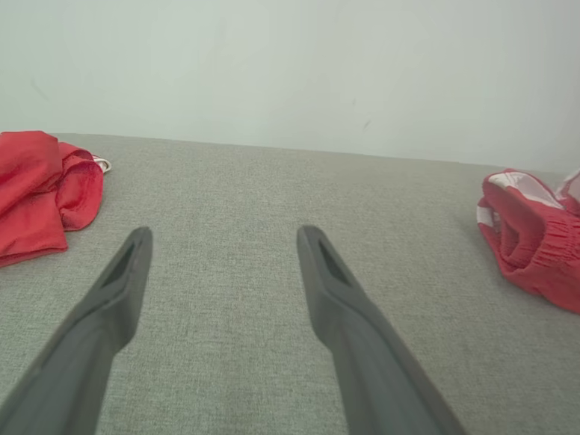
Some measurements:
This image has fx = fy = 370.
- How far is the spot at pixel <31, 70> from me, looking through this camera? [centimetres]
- Roughly 53.7 cm.
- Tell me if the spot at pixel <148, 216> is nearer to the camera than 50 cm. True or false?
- True
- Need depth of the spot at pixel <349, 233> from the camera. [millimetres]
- 317 mm or so.
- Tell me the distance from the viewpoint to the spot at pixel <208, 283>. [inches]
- The depth is 9.6 in.
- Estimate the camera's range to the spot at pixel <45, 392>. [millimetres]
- About 53 mm.
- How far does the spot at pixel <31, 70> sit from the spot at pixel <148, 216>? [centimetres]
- Around 46.7 cm, point to point.
